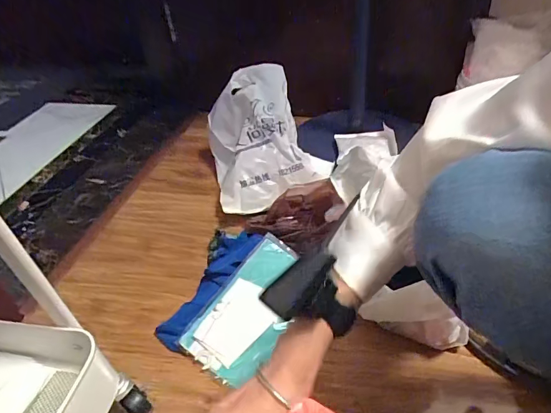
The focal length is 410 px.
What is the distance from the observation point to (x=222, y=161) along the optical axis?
93.3 centimetres

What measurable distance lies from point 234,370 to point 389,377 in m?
0.219

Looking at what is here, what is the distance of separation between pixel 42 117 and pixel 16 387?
3.374 feet

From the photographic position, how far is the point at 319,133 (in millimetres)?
1072

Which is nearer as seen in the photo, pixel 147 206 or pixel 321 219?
pixel 321 219

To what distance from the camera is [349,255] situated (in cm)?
35.6

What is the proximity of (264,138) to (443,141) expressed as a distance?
1.845 feet

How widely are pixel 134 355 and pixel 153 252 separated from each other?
222 millimetres

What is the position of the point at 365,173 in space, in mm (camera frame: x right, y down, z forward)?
(138, -51, 606)

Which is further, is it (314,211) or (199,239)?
(199,239)

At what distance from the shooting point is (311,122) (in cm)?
104.6

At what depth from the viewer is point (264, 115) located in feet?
2.766

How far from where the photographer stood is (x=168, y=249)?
80.0 cm

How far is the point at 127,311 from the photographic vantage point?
70.0cm

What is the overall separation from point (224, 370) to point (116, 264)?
0.334 metres

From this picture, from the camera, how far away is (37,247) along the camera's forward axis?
2.646ft

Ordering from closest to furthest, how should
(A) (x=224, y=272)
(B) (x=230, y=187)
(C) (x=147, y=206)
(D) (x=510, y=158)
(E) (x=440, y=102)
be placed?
(D) (x=510, y=158) < (E) (x=440, y=102) < (A) (x=224, y=272) < (B) (x=230, y=187) < (C) (x=147, y=206)

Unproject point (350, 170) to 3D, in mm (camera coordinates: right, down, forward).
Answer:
(113, -54, 605)

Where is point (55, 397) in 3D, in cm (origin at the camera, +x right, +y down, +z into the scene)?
(-24.3, 21.2, 47.0)

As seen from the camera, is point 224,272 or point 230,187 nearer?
point 224,272

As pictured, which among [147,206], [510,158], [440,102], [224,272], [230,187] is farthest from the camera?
[147,206]

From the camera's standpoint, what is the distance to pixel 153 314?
0.691 m

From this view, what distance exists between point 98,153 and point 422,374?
0.924 metres
